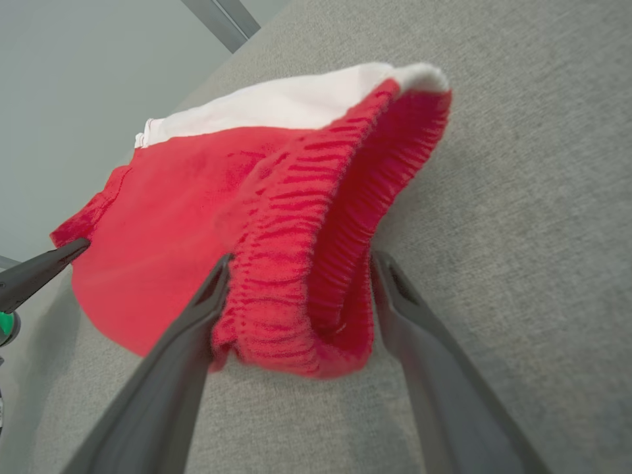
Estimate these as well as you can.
<question>Which is closer to where the photo was taken from, the point at (376,22) or the point at (127,178)? Answer in a sentence.</question>
<answer>The point at (376,22) is nearer the lens.</answer>
<question>I want to know how far the point at (67,328) is from the camera. Tell me briefly.</question>
<answer>Estimated at 25.6 cm.</answer>
<question>Work out how far the point at (166,199) is from the point at (390,305). Tell me briefly.</question>
<answer>Just about 18.2 cm.</answer>
